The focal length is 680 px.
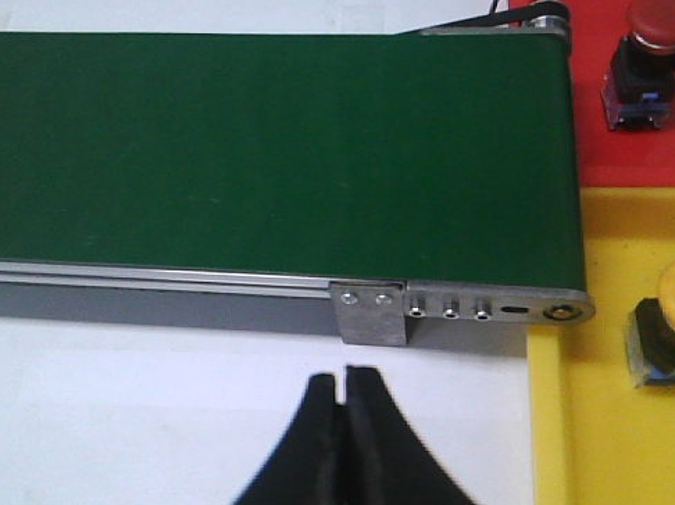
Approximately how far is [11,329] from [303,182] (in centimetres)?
19.3

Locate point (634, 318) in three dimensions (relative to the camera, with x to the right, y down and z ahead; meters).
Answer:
(0.142, 0.031, 0.329)

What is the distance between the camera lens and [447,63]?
35.6 centimetres

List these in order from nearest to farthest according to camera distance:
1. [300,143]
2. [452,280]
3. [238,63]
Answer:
[452,280], [300,143], [238,63]

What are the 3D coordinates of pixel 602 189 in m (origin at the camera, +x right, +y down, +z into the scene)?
(0.138, -0.033, 0.357)

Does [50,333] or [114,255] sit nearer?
[114,255]

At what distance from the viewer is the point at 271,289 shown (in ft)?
1.026

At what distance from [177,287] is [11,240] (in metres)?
0.084

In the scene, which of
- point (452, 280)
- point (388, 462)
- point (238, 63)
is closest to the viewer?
point (388, 462)

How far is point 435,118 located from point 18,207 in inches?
8.28

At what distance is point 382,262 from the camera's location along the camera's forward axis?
305mm

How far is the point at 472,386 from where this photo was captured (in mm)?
347

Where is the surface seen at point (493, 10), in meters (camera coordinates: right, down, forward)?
(0.101, -0.157, 0.443)

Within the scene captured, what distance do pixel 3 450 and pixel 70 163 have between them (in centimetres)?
15.1

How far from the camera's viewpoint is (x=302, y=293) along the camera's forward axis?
31.3 cm

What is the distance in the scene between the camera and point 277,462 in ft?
0.277

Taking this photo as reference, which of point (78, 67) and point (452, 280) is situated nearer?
point (452, 280)

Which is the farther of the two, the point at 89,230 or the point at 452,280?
the point at 89,230

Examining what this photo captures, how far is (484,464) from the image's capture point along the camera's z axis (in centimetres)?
32.8

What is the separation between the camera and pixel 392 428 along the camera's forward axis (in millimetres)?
92

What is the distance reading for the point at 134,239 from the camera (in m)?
0.323

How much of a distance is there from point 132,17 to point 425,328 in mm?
325

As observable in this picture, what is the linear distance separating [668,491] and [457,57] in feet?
0.757
